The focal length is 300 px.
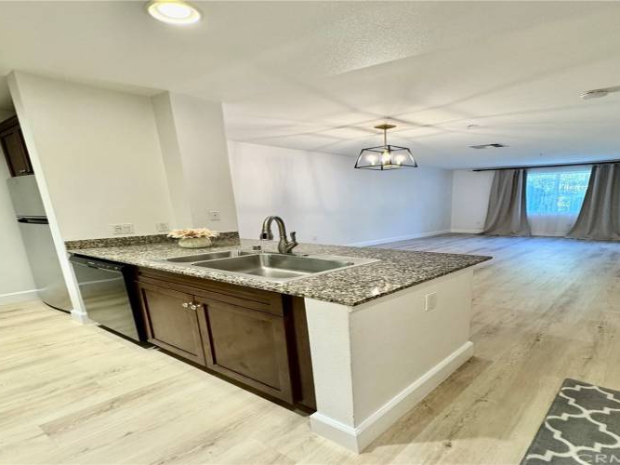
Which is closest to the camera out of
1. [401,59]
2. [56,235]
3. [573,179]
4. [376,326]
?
[376,326]

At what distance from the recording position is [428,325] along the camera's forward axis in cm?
167

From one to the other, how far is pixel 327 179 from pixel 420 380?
525 centimetres

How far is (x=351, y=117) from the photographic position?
11.5 feet

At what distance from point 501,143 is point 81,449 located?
6.28 metres

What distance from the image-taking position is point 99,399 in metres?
1.88

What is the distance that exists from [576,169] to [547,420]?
9.11 m

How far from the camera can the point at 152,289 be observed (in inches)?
87.3

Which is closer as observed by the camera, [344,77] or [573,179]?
[344,77]

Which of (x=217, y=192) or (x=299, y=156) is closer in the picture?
(x=217, y=192)

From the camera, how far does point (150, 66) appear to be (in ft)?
7.31

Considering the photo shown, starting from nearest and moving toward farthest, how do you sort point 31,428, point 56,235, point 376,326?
point 376,326 < point 31,428 < point 56,235

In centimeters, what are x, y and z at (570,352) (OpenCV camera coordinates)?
(192, 88, 208)

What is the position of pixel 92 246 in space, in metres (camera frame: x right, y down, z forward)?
(-1.88, 0.12, 2.78)

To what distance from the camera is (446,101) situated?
9.57 feet

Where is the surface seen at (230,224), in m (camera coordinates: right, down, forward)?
(-0.81, -0.09, 3.23)

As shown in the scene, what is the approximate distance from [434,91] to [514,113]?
137cm

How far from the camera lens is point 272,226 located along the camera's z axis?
536cm

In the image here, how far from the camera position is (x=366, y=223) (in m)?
7.47

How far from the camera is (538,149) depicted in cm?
560

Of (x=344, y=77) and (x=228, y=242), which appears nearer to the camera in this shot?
(x=344, y=77)

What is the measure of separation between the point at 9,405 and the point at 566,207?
11.0m

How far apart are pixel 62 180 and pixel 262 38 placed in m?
2.05
